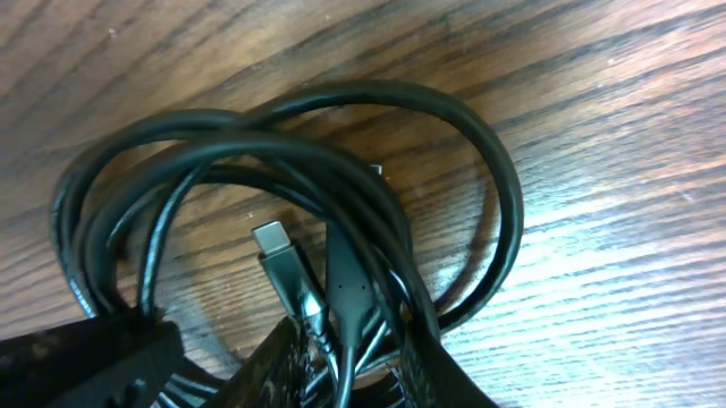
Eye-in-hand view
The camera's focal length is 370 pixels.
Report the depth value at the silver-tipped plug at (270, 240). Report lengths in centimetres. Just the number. 9.2
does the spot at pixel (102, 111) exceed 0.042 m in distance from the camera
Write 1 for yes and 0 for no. 1
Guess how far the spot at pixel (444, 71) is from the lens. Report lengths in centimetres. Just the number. 8.1
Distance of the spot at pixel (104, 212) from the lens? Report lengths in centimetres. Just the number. 9.6
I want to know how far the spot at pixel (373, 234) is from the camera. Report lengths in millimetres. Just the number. 85
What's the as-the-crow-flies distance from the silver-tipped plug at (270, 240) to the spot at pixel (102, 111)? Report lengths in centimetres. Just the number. 5.9
